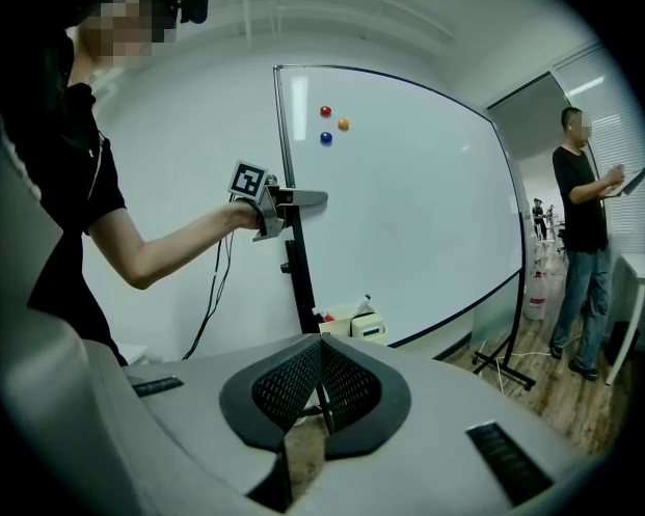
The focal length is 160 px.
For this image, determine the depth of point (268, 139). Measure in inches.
About 29.4 in
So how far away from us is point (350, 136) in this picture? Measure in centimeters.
About 34.2 cm
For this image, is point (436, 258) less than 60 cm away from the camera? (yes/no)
Yes
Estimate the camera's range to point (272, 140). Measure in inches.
About 29.5 in
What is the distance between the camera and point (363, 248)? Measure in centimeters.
About 36.1 cm
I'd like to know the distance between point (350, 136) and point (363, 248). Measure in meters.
About 0.294 m
